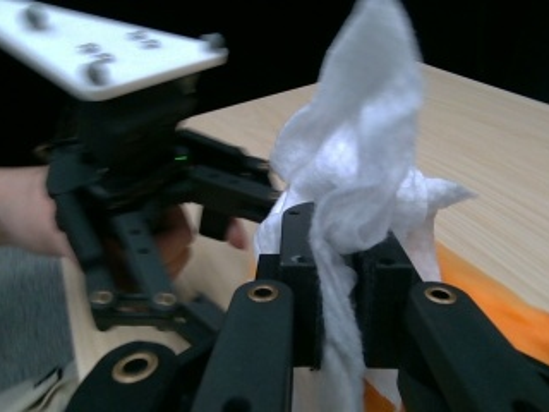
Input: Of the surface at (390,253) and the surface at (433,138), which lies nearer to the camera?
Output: I'd say the surface at (390,253).
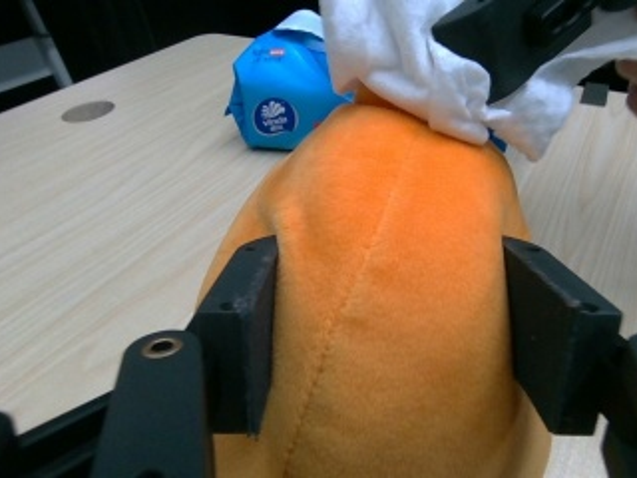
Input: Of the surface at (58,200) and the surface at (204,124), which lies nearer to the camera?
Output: I'd say the surface at (58,200).
